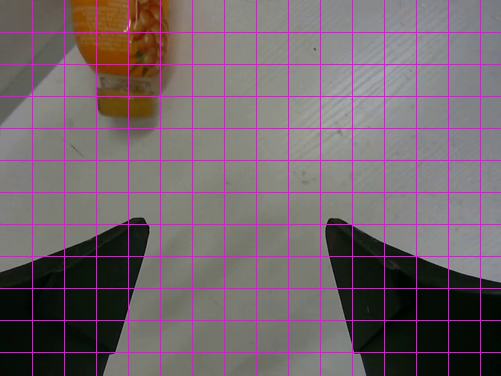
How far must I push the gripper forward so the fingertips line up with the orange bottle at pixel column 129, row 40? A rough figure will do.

0.12 metres

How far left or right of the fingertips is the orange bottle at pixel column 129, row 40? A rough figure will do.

0.07 metres left

